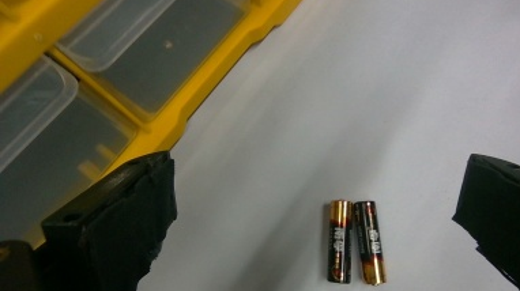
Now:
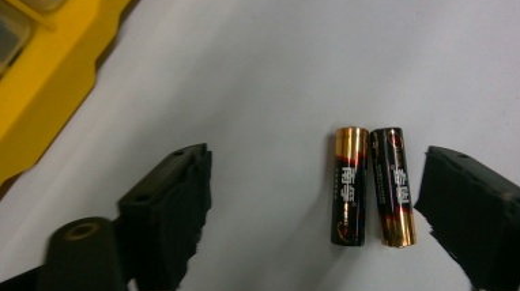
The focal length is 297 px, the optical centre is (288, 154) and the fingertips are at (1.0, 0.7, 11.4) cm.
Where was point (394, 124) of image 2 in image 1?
[369, 199]
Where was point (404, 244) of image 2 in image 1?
[378, 282]
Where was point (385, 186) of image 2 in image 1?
[364, 241]
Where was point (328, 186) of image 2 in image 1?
[325, 240]
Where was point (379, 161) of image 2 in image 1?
[359, 223]
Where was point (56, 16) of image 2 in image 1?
[152, 124]
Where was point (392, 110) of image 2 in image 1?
[369, 189]
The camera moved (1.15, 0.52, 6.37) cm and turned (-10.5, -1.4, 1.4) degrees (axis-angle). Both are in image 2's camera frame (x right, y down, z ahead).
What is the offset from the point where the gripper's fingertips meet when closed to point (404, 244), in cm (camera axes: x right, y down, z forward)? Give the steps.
In image 1: (378, 282)
Lens distortion: small
With the camera's turn undone = (378, 282) rotated by (10.5, 1.4, -1.4) degrees = (383, 220)
Shift in y = 220 - 244 = -24 px
Pixels from centre = 220 - 154 = 66 px
Depth = (focal length * move down - pixels from centre * move ahead) / shift = (297 * 0.52 - 66 * 6.37) / (-24) = (154.44 - 420.42) / (-24) = -265.98 / (-24) = 11.1 cm
Right of the camera = (x - centre x) * depth / focal length = (404 - 288) * 11.1 / 297 = 4.3 cm
Down from the camera = (y - centre y) * depth / focal length = (244 - 154) * 11.1 / 297 = 3.4 cm
From the fingertips = (right, down, depth) - fingertips = (4.3, 3.4, 11.1) - (1.0, 0.7, 11.4) = (3.3, 2.7, -0.3) cm
Between the fingers? no
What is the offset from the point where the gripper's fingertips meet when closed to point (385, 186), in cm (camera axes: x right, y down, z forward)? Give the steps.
In image 1: (364, 241)
Lens distortion: small
With the camera's turn undone = (364, 241) rotated by (10.5, 1.4, -1.4) degrees = (370, 183)
Shift in x = 370 - 385 = -15 px
Pixels from centre = 370 - 288 = 82 px
Depth = (focal length * move right - pixels from centre * move ahead) / shift = (297 * 1.15 - 82 * 6.37) / (-15) = (341.55 - 522.34) / (-15) = -180.79 / (-15) = 12.1 cm
Right of the camera = (x - centre x) * depth / focal length = (385 - 288) * 12.1 / 297 = 4.0 cm
Down from the camera = (y - centre y) * depth / focal length = (186 - 154) * 12.1 / 297 = 1.3 cm
From the fingertips = (right, down, depth) - fingertips = (4.0, 1.3, 12.1) - (1.0, 0.7, 11.4) = (3.0, 0.6, 0.7) cm
Between the fingers? maybe
